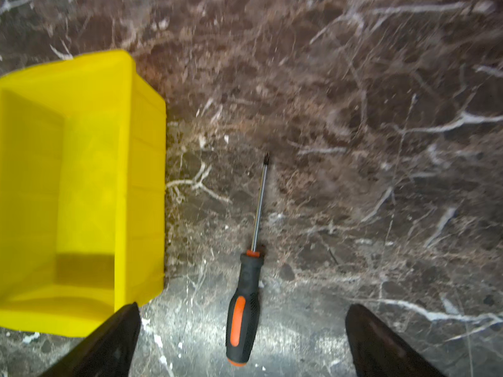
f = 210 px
Is the closest approach of the TCP's axis to the screwdriver within 40mm? Answer: no
What advance is still needed to bring the fingertips level with the bin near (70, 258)? (in millimetres) Answer: Approximately 150mm.
Teleop check — nudging the hand 100mm forward, would it still be short of the screwdriver? Answer: no
Sideways, where's the bin compared to the fingertips? (in millimetres) Answer: Probably 217mm to the left.
